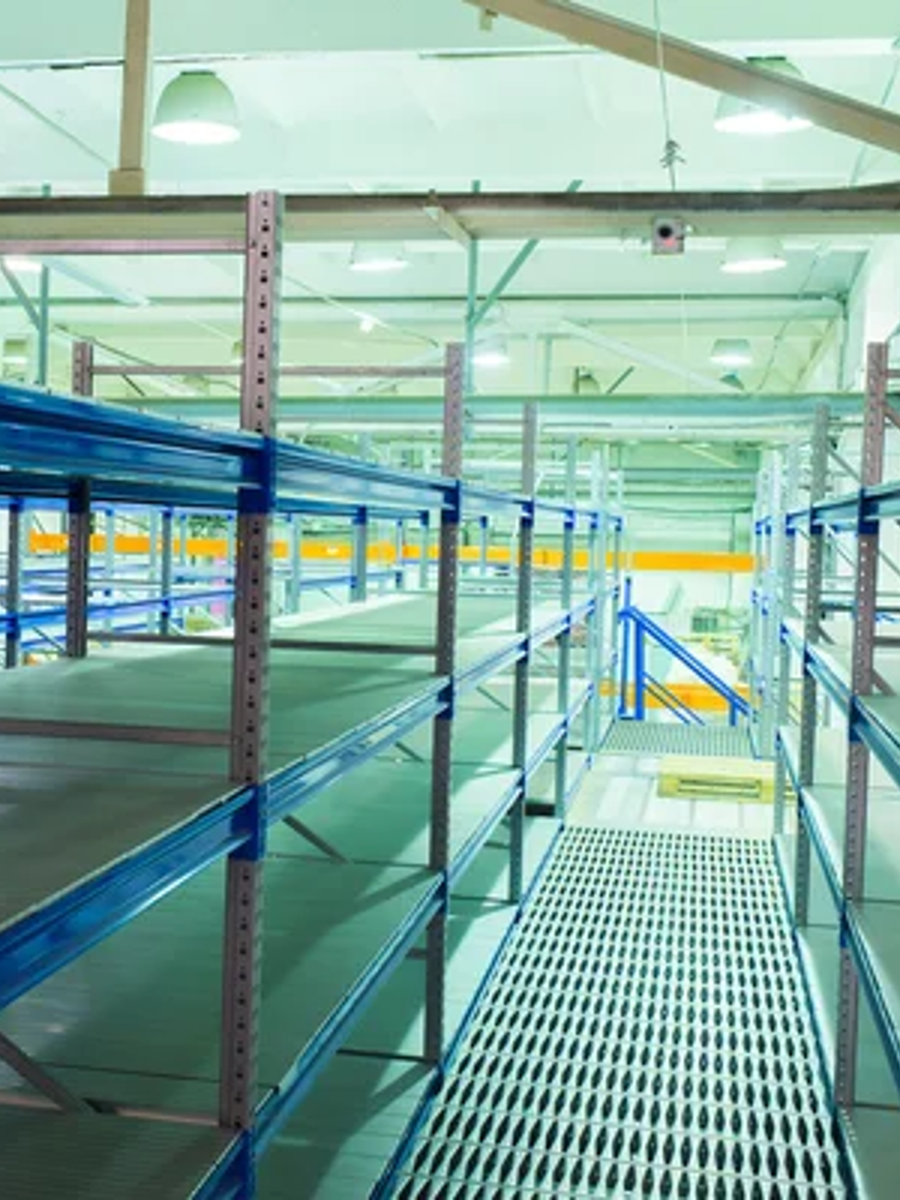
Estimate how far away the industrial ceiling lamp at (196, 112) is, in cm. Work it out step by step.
Edges: (152, 128), (240, 129)
Real size ≈ 33.7 cm
Size in pixels = √((240 − 152)² + (129 − 128)²) = 88 px
Focal length ≈ 1480 px
Depth = focal length × real size / size in pixels = 1480 × 33.7 / 88 = 566.8 cm
